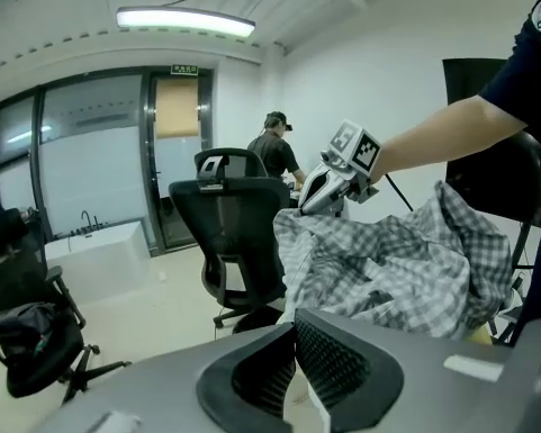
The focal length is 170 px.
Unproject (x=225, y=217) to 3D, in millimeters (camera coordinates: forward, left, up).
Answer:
(727, 193, -4)

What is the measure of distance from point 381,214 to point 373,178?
1.16 metres

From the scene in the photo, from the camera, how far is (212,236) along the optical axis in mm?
813

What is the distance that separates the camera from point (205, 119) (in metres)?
2.27

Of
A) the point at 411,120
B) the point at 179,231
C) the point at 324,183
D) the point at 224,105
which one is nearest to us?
the point at 324,183

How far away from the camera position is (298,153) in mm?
2023

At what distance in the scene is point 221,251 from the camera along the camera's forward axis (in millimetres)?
835

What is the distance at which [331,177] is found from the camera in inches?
12.19

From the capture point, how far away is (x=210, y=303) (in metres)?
1.39

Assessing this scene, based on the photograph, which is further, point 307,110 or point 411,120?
point 307,110

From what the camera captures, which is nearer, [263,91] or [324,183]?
[324,183]

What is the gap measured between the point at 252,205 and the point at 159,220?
2.21 meters

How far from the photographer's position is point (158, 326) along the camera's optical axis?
1.10m

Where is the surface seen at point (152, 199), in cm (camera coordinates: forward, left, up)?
(213.2, 161.6, 24.8)

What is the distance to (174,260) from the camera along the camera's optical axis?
7.093 feet

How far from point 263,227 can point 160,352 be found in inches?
46.06

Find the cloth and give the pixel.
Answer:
[403,269]

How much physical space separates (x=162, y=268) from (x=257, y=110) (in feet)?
8.09
